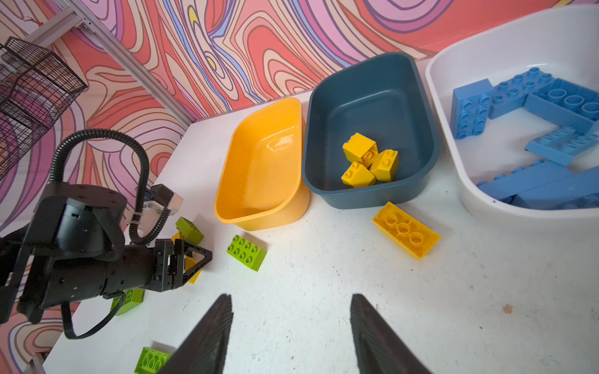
(1) In a largest-first ranking, would it be wrong to place the yellow lego at (412, 237) ahead of the dark blue bin at (371, 100)?
[A] no
[B] yes
Solution: B
(2) When carrying the dark blue bin at (371, 100) past obstacles, does the arm need less clearance than with the yellow lego at (412, 237)?
[A] no
[B] yes
Solution: A
(3) If the photo were mistakenly rotated 180 degrees and then flipped top-to-bottom, which side of centre would the white container at (518, 45) be on, right or left?
[A] right
[B] left
Solution: B
